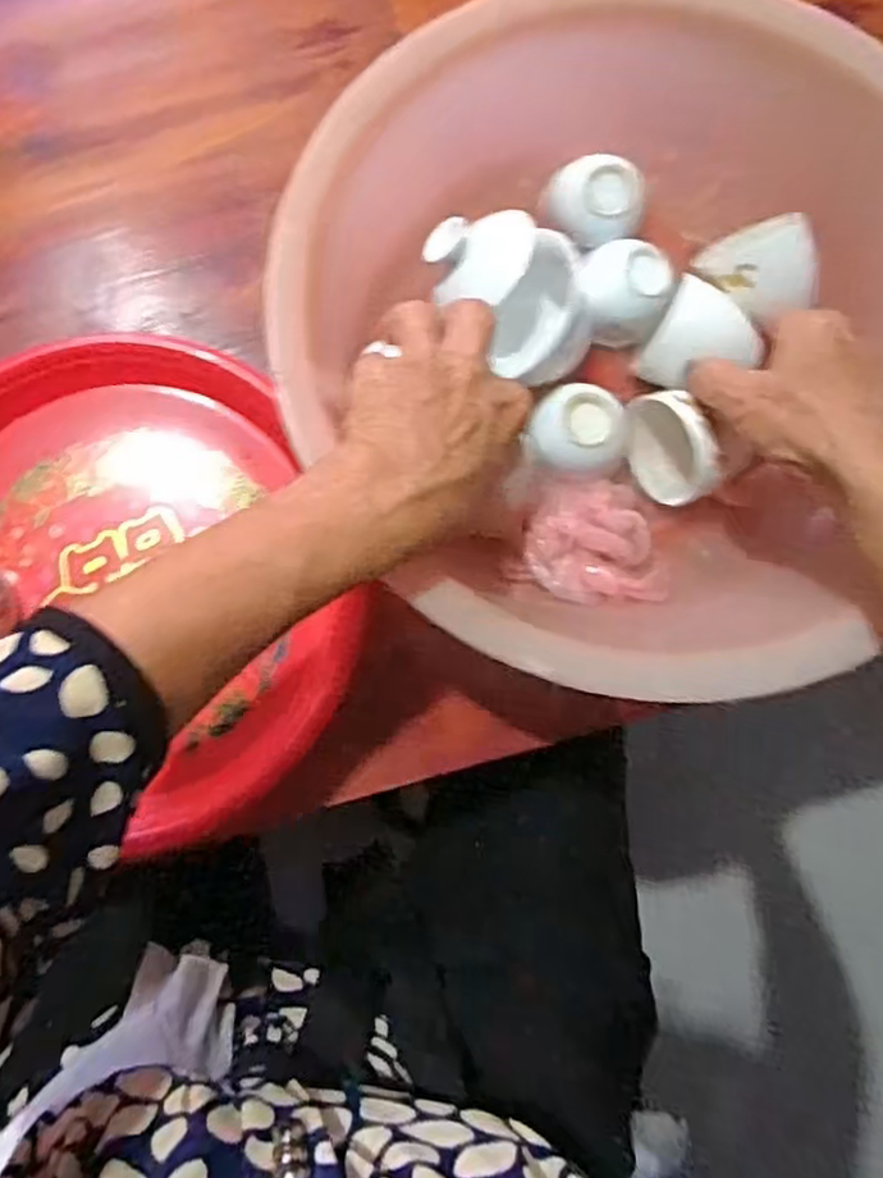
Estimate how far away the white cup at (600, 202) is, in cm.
44.7
